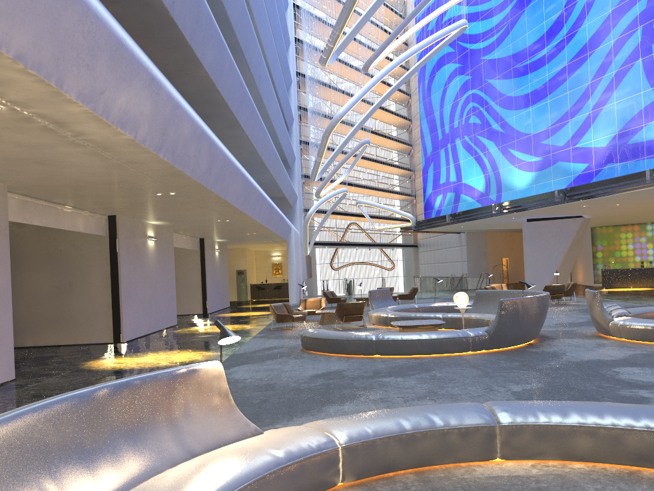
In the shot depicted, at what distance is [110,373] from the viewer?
10.6 metres

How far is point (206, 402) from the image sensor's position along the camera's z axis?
4.39 meters

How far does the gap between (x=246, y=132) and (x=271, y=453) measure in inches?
593

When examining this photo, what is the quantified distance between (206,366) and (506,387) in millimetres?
4744

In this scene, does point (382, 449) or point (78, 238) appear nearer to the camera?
point (382, 449)

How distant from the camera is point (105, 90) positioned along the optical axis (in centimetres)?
643

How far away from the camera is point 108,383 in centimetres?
380

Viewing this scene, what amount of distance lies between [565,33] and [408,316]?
18.7 meters

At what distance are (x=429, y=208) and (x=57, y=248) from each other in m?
29.0

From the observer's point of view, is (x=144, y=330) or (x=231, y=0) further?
(x=144, y=330)

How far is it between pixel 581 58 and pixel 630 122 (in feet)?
14.4

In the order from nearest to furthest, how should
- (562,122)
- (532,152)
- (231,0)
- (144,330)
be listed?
(231,0) → (144,330) → (562,122) → (532,152)

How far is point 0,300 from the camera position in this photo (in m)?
10.1

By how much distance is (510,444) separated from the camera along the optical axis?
4.69 m

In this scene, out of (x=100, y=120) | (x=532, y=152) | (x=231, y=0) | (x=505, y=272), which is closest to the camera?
(x=100, y=120)

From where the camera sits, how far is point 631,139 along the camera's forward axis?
23.7 metres

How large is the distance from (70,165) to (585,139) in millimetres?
23238

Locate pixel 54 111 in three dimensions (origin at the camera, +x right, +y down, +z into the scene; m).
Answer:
(-2.86, -1.40, 6.26)

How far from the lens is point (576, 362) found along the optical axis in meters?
9.36

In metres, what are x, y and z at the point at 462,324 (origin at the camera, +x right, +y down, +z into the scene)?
(3.37, 1.97, 14.60)

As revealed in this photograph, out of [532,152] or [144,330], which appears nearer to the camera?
[144,330]

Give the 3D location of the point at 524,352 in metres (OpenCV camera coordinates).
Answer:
(3.60, 1.96, 10.67)

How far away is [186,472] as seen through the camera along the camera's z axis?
3659 millimetres
